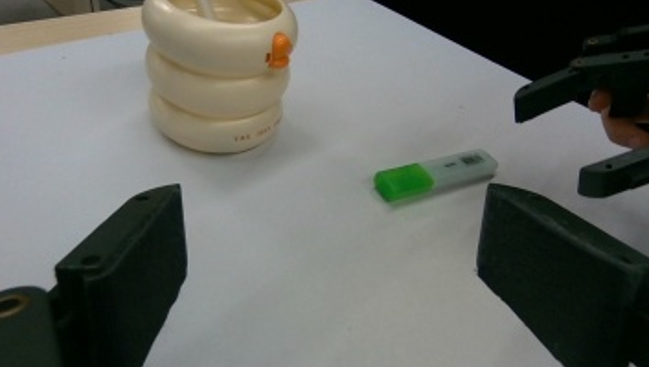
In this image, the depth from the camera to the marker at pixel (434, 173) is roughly 31.3cm.
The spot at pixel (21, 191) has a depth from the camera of 23.0cm.
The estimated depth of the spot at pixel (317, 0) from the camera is 57.6cm.
